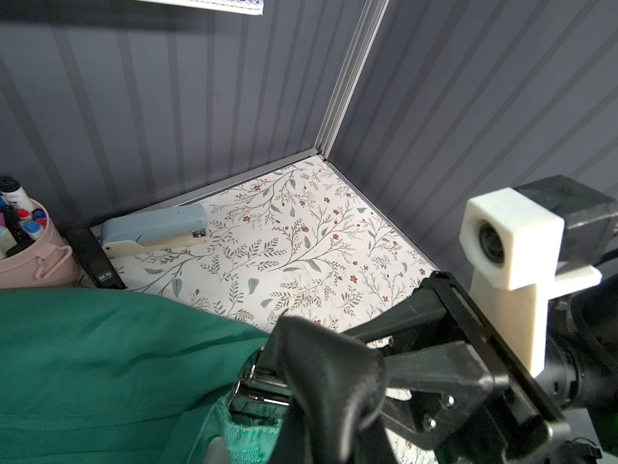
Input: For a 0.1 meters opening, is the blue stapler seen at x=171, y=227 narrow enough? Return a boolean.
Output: true
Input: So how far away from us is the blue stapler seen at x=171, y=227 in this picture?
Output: I'd say 421 millimeters.
